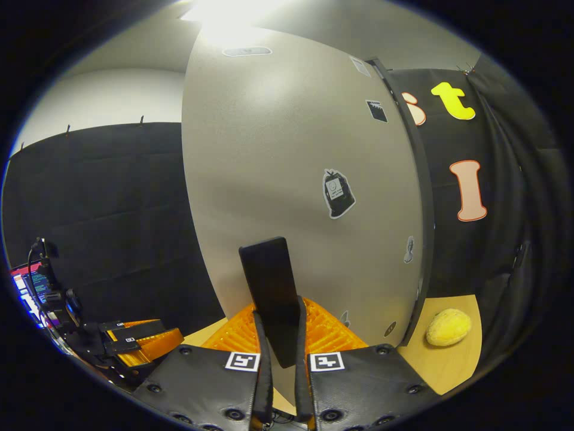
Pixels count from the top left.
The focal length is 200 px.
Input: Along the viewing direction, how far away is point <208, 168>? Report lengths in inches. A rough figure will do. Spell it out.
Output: five inches
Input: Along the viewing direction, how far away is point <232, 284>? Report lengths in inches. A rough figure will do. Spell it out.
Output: five inches
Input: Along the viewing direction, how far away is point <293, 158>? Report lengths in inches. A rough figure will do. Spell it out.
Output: six inches
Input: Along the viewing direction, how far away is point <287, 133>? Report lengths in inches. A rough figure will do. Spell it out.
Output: six inches
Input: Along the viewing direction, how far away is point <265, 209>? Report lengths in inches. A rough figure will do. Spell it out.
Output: six inches
